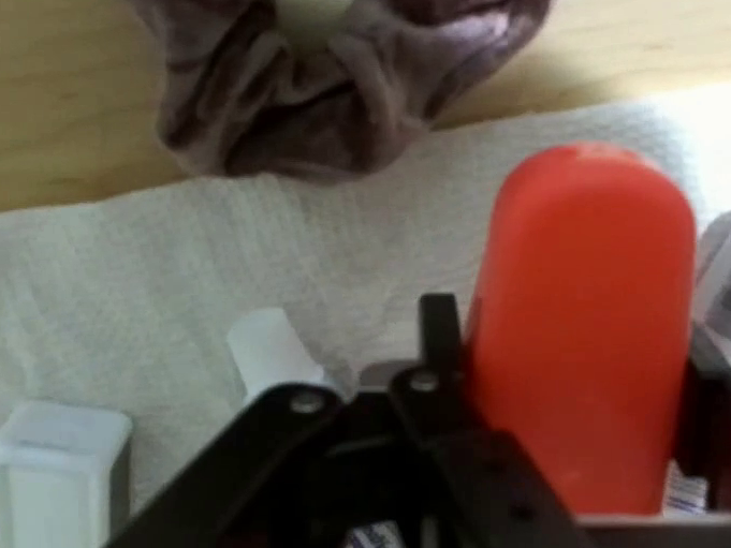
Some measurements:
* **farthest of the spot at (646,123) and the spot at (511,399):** The spot at (646,123).
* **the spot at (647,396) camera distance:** 5 inches.
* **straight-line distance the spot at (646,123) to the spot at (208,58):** 4 inches.
